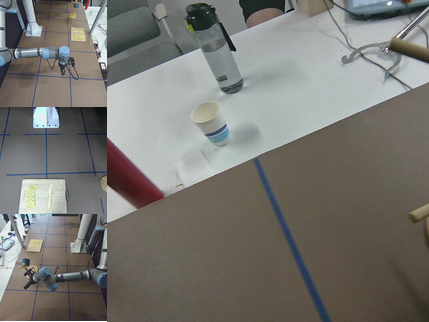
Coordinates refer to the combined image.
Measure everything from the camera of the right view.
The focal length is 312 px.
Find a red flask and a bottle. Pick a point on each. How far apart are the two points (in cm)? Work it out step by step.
Red flask: at (109, 164), depth: about 54.7 cm
Bottle: at (217, 49), depth: about 77.7 cm
Difference across the image: about 31.7 cm
Depth difference = 77.7 - 54.7 = 23.0 cm
Distance = sqrt(difference across the image^2 + depth difference^2) = sqrt(31.7^2 + 23.0^2) = 39.2 cm
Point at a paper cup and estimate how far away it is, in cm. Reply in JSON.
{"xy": [211, 121], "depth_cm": 70.1}
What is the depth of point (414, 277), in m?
0.38
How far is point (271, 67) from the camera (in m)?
0.91
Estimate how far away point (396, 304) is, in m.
0.36
